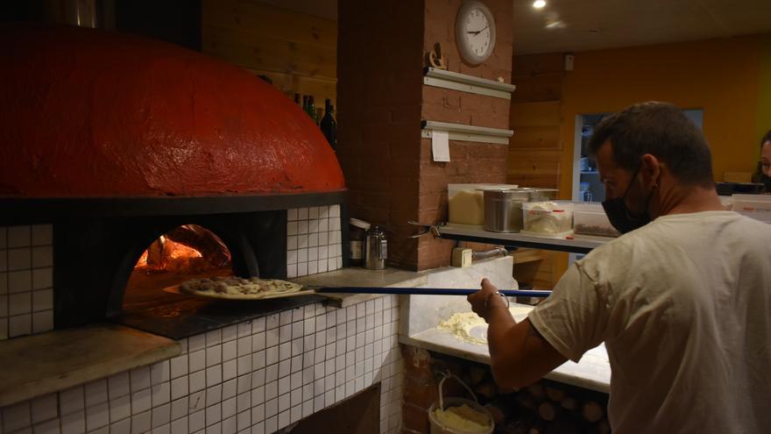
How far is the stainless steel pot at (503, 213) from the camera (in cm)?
268.0
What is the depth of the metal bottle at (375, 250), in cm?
293.8
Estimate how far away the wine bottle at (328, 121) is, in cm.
368.4
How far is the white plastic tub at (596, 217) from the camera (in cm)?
248.2
